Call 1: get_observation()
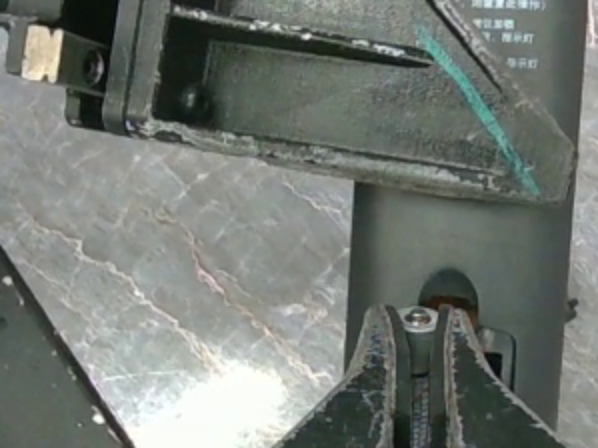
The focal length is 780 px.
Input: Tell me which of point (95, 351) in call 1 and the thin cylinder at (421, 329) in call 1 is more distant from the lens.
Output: Point (95, 351) in call 1.
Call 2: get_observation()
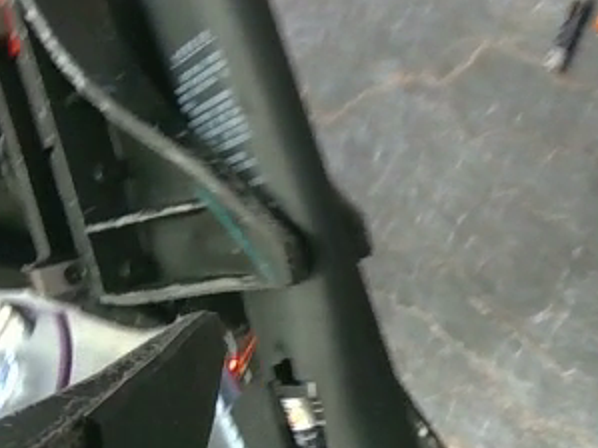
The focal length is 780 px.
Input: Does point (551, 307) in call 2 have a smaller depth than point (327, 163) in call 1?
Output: No.
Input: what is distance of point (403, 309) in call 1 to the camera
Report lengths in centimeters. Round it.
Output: ~16 centimetres.
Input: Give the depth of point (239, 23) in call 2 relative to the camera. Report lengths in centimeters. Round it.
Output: ~19 centimetres.
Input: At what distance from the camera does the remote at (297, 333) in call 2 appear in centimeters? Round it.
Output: ~20 centimetres.
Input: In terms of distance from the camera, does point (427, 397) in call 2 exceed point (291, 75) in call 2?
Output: Yes.
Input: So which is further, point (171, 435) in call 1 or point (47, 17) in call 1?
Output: Point (171, 435) in call 1.
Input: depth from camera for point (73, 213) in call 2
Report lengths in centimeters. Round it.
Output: ~25 centimetres.
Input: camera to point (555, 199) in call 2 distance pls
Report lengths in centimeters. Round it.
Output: ~38 centimetres.
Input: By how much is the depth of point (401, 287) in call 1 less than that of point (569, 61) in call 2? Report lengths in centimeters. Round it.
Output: 23 centimetres.
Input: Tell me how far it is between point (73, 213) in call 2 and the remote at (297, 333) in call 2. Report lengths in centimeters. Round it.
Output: ~8 centimetres.
